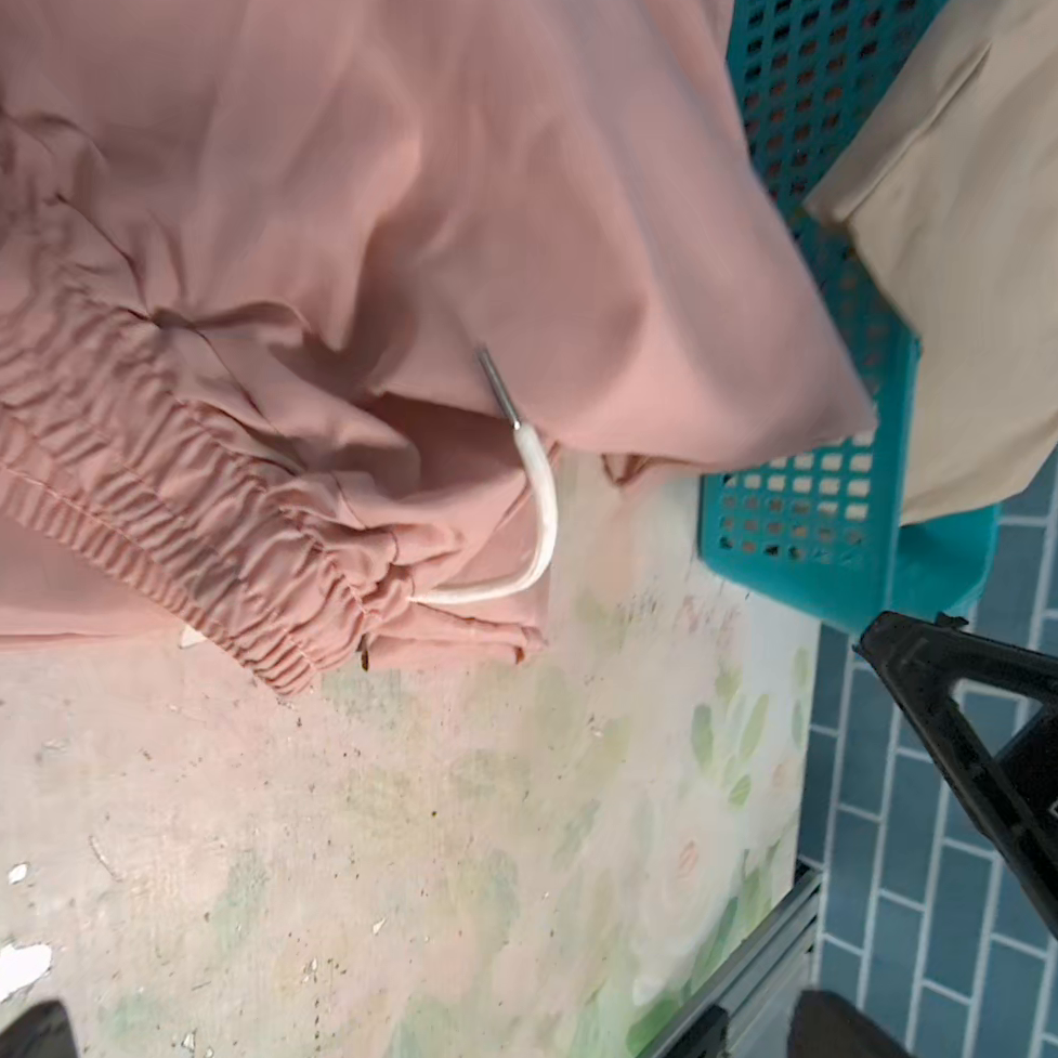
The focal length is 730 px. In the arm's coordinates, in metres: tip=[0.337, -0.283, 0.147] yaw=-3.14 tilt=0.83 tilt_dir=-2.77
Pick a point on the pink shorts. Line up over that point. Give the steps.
Pink shorts: at (317, 180)
Where the gripper would land: (39, 736)
Offset right in the picture ~ 0.061 m
Offset up in the picture ~ 0.129 m
Picture right, in the arm's axes = (cos(yaw), sin(yaw)) = (cos(-3.14), sin(-3.14)) = (-1.000, -0.002)
Picture up, in the arm's axes = (-sin(yaw), cos(yaw)) = (0.002, -1.000)
Move = offset right * picture right + offset up * picture up = 0.061 * (-1.000, -0.002) + 0.129 * (0.002, -1.000) = (-0.061, -0.129) m
New position = tip + move = (0.337, -0.283) + (-0.061, -0.129) = (0.276, -0.412) m
Distance to move = sqrt((-0.061)**2 + (-0.129)**2) = 0.143 m
Lined up already (within 0.02 m)? 0.143 >= 0.02, so no
